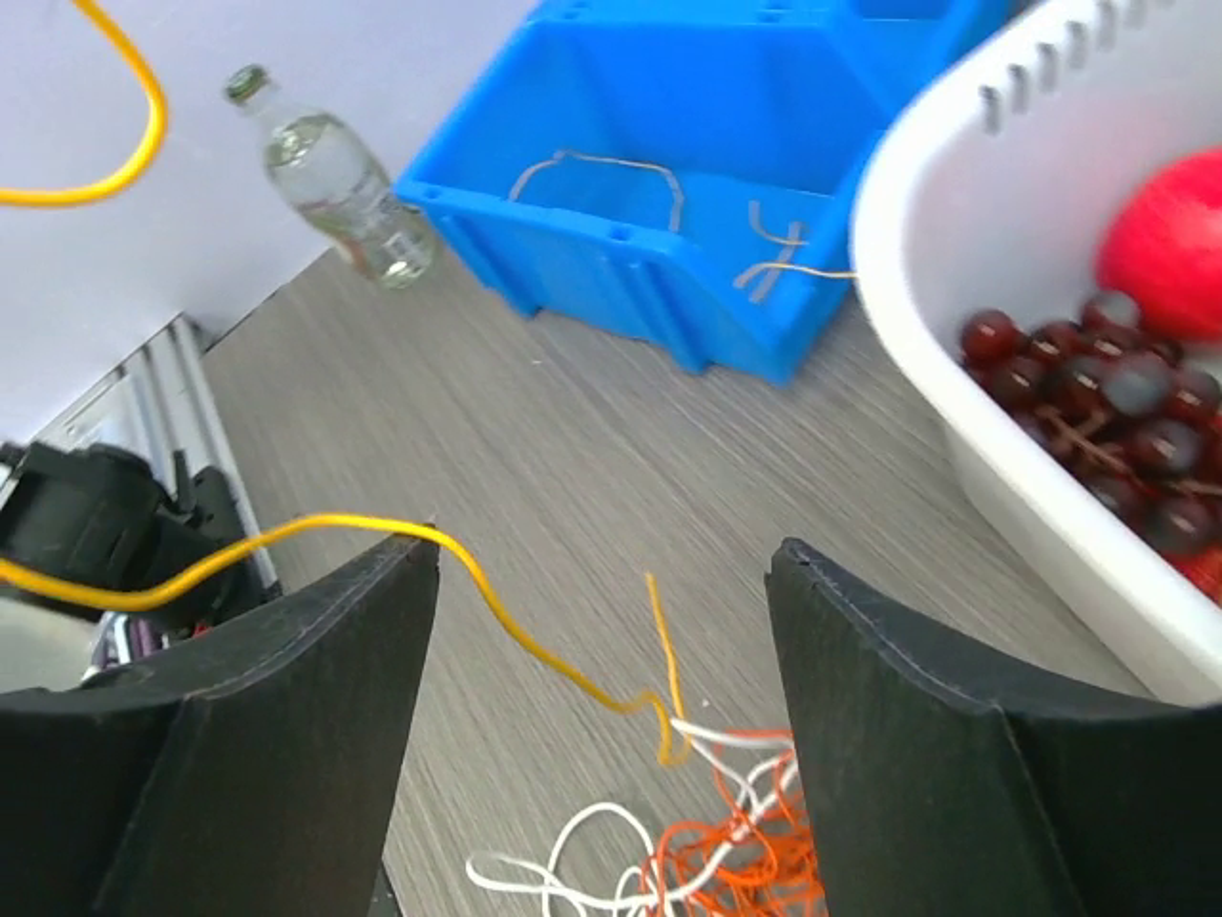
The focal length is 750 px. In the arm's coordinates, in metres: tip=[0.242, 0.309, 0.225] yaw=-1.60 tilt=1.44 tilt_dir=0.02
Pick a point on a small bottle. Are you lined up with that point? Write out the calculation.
Small bottle: at (319, 167)
Where the gripper would land if it went straight down: (793, 746)
Error right in the picture ≈ -0.236 m
Error up in the picture ≈ 0.345 m
Picture right, in the arm's axes = (cos(yaw), sin(yaw)) = (cos(-1.60), sin(-1.60)) = (-0.029, -1.000)
Picture up, in the arm's axes = (-sin(yaw), cos(yaw)) = (1.000, -0.029)
Move = error right × picture right + error up × picture up = -0.236 × (-0.029, -1.000) + 0.345 × (1.000, -0.029) = (0.352, 0.226) m
Target = tip + move = (0.242, 0.309) + (0.352, 0.226) = (0.594, 0.535) m
Distance to move = √(0.352² + 0.226²) = 0.418 m
Lined up (within 0.02 m)? 0.418 ≥ 0.02, so no
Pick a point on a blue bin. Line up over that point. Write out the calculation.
Blue bin: at (760, 104)
Where the gripper would land if it went straight down: (793, 746)
Error right in the picture ≈ 0.036 m, ignoring height (the point only appears left of the landing spot because of the viewpoint)
Error up in the picture ≈ 0.318 m
Picture right, in the arm's axes = (cos(yaw), sin(yaw)) = (cos(-1.60), sin(-1.60)) = (-0.029, -1.000)
Picture up, in the arm's axes = (-sin(yaw), cos(yaw)) = (1.000, -0.029)
Move = error right × picture right + error up × picture up = 0.036 × (-0.029, -1.000) + 0.318 × (1.000, -0.029) = (0.317, -0.045) m
Target = tip + move = (0.242, 0.309) + (0.317, -0.045) = (0.559, 0.264) m
Distance to move = √(0.317² + (-0.045)²) = 0.320 m
Lined up to begin with (within 0.02 m)? 0.320 ≥ 0.02, so no
